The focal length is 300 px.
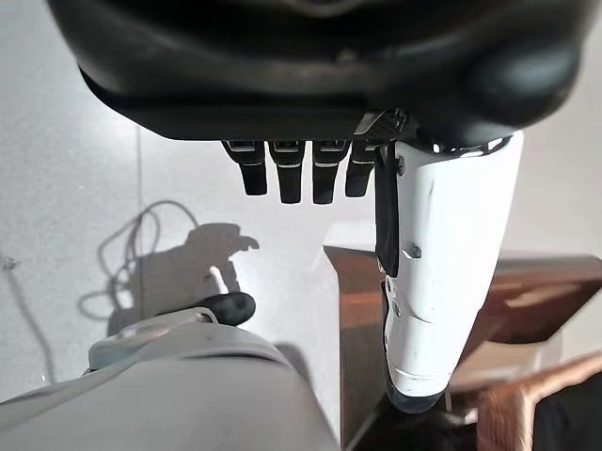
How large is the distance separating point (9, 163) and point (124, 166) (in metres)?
0.171

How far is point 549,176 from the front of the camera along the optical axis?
0.948 meters

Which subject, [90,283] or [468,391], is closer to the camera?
[90,283]

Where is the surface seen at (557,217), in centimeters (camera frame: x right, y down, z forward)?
(76.5, -1.2, 93.1)

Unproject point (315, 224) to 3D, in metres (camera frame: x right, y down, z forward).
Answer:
(0.015, 0.006, 0.658)

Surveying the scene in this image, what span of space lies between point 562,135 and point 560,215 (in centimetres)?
27.9

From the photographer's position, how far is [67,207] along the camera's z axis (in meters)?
0.520

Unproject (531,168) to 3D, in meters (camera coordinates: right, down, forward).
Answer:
(0.682, -0.161, 0.925)

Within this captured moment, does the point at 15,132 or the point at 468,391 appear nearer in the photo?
the point at 15,132

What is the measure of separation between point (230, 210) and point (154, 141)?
0.194 metres

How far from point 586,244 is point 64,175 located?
4.528 feet

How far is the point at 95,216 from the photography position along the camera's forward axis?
1.740ft

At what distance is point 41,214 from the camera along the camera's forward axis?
0.507 metres

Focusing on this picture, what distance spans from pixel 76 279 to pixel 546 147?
4.176 ft

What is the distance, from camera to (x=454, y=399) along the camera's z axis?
72.6 centimetres

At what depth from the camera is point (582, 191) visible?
3.263 feet

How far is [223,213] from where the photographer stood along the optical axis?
0.598m

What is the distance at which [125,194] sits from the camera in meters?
0.550

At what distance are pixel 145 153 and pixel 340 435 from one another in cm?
65.7

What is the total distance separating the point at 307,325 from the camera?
60.8 cm
